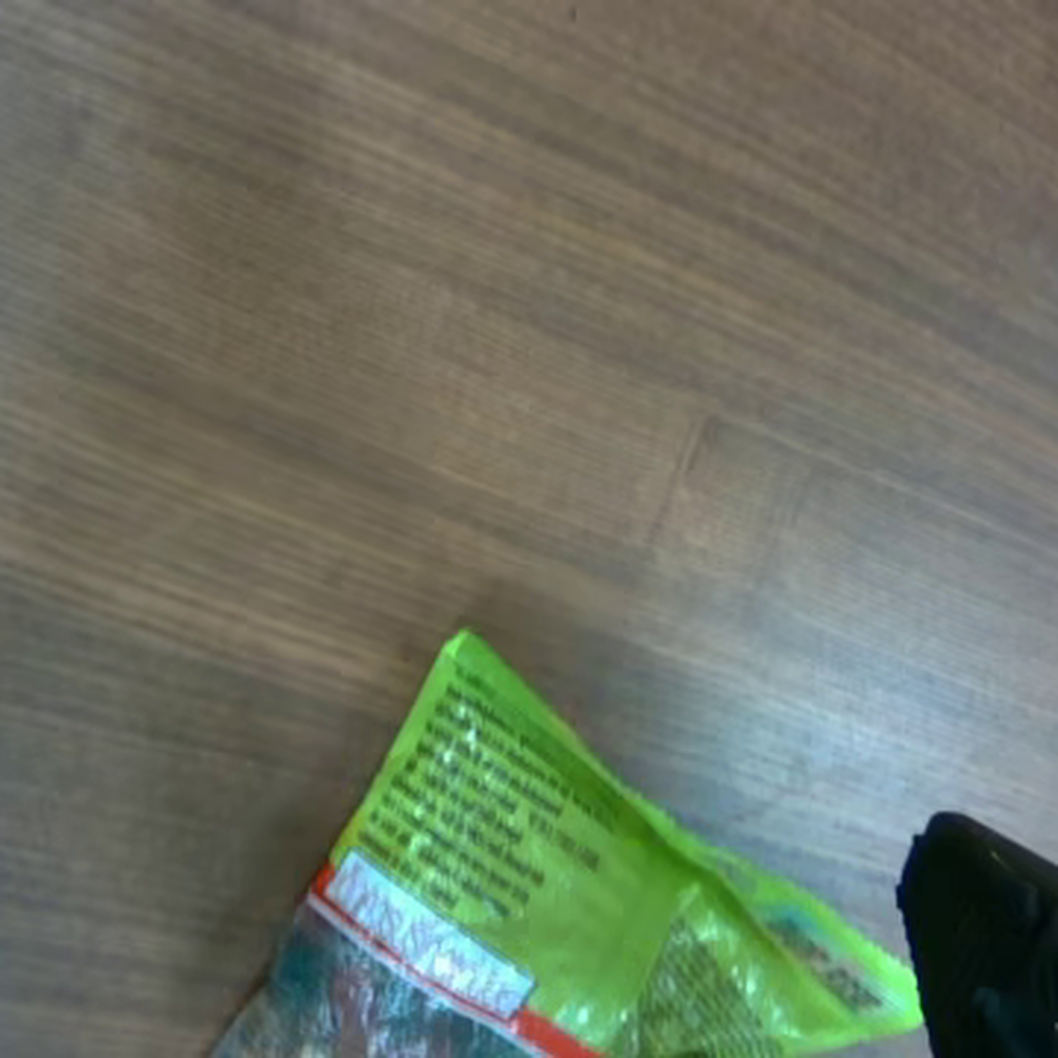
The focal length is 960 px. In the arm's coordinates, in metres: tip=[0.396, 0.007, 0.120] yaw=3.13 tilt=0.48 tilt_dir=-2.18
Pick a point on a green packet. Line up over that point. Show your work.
Green packet: pixel (556, 921)
Going straight down, the gripper lands at: (271, 638)
Error right in the image ≈ 0.057 m
Error up in the image ≈ -0.059 m
Image right, in the arm's axes = (cos(yaw), sin(yaw)) = (cos(3.13), sin(3.13)) = (-1.000, 0.012)
Image up, in the arm's axes = (-sin(yaw), cos(yaw)) = (-0.012, -1.000)
Move = error right × image right + error up × image up = 0.057 × (-1.000, 0.012) + (-0.059) × (-0.012, -1.000) = (-0.056, 0.060) m
New position = tip + move = (0.396, 0.007) + (-0.056, 0.060) = (0.340, 0.067) m
Distance to move = √((-0.056)² + 0.060²) = 0.082 m
Lined up before the move (within 0.02 m)? 0.082 ≥ 0.02, so no
